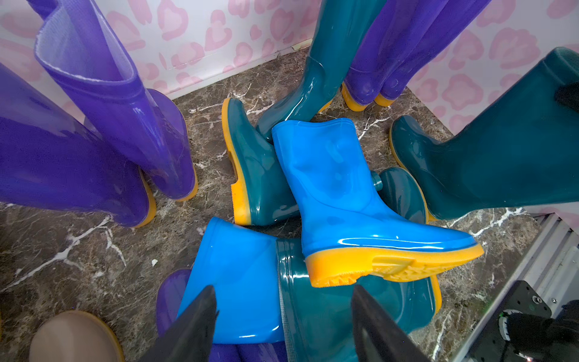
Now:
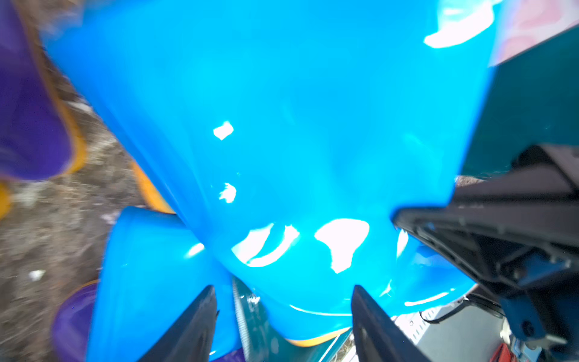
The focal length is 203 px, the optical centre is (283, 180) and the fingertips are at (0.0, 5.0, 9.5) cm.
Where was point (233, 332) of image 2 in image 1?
[276, 315]
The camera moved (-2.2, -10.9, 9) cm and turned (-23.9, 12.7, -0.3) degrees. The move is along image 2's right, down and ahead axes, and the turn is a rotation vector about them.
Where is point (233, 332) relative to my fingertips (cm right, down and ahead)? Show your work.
Same point in image 1: (276, 315)
Lens distortion: small
With the camera's turn undone = (276, 315) rotated by (23.9, -12.7, 0.3) degrees = (234, 217)
Shift in y = 217 - 332 = -115 px
Pixels from centre = 217 - 180 = 37 px
Depth = (focal length × move down - pixels from centre × move ahead) / shift = (203 × (-10.9) - 37 × 9) / (-115) = (-2212.7 - 333) / (-115) = -2545.7 / (-115) = 22.1 cm
Right of the camera ≈ -5.4 cm
Down from the camera ≈ 15.5 cm
Offset = (right, down, depth) - fingertips = (-5.4, 15.5, 22.1) - (0.0, 5.0, 9.5) = (-5.4, 10.5, 12.6) cm
Between the fingers? no
